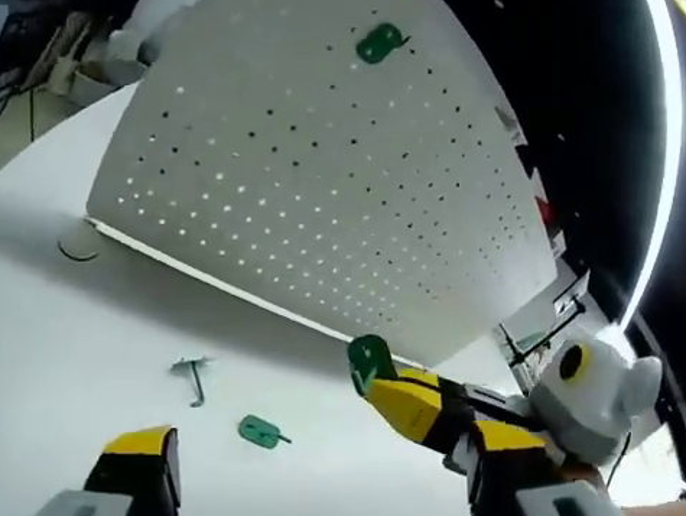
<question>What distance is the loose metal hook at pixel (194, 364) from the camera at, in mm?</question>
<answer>Roughly 241mm.</answer>
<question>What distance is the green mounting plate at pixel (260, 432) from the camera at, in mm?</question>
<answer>Roughly 247mm.</answer>
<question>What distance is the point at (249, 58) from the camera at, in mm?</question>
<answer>Roughly 203mm.</answer>
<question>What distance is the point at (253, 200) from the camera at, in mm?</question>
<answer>Roughly 292mm.</answer>
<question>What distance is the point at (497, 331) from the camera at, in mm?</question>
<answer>Roughly 2058mm.</answer>
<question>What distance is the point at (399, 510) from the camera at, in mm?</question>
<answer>Roughly 296mm.</answer>
